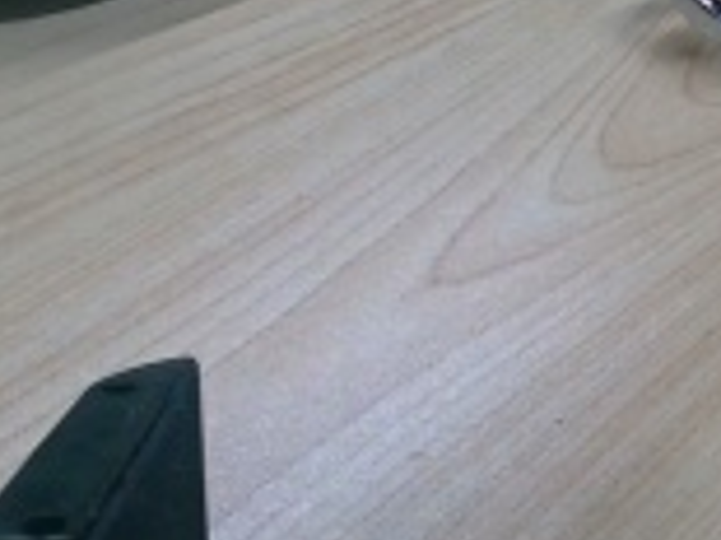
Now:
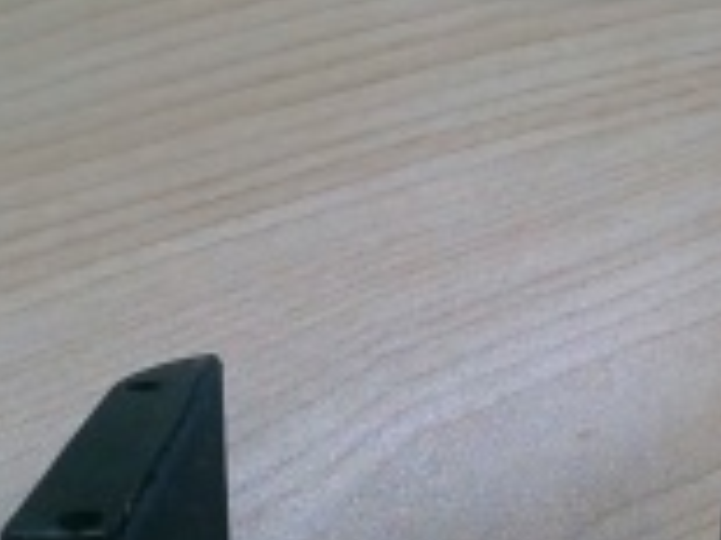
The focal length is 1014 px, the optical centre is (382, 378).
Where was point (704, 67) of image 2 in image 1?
[144, 128]
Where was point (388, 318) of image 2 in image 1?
out of view
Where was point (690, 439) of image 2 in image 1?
out of view
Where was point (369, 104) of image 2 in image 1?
out of view
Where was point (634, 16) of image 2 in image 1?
[66, 87]
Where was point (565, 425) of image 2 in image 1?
out of view
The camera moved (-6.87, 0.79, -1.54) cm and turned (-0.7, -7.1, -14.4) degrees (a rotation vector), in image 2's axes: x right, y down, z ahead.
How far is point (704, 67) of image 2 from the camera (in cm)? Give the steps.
Same point in image 1: (144, 128)
Lens distortion: small
Corrected for the turn = (144, 128) rotated by (0.7, 7.1, 14.4) degrees = (341, 84)
Shift in x = 341 − 704 = -363 px
Pixels from centre = 341 − 382 = -41 px
Depth = (focal length × move right − pixels from centre × move ahead) / shift = (1014 × (-6.87) − (-41) × (-1.54)) / (-363) = (-6966.18 − 63.14) / (-363) = -7029.32 / (-363) = 19.4 cm
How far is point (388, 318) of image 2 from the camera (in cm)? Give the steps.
Same point in image 1: out of view, so can't triangulate
Depth ≈ 14.7 cm
